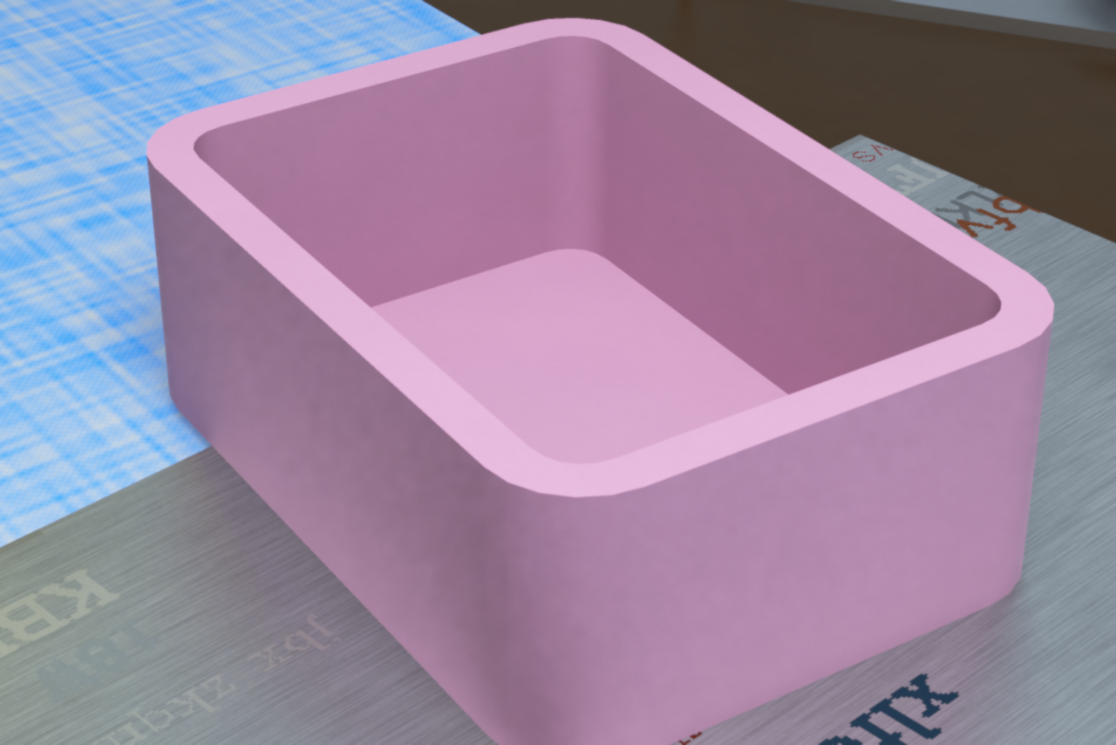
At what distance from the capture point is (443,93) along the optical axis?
45.8 cm

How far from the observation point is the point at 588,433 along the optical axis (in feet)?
1.429

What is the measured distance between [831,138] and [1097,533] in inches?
62.07

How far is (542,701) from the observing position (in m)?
0.360

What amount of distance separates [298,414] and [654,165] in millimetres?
97

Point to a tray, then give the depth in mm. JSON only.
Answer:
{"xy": [595, 338], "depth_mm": 462}

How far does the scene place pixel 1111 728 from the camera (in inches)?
14.71

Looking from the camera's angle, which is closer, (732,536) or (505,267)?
(732,536)

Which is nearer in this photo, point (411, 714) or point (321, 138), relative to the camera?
point (411, 714)

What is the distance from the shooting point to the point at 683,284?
46.6cm

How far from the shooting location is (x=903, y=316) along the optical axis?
0.410 meters

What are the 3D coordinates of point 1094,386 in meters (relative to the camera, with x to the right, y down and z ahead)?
(0.097, 0.002, 0.454)

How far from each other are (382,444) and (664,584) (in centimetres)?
5.0

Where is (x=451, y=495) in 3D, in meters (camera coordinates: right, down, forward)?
(-0.015, 0.018, 0.358)

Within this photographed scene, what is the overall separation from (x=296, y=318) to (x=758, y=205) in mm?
92

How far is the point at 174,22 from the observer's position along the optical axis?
594 mm

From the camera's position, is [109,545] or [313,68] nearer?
[109,545]

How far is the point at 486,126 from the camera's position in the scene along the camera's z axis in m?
0.467
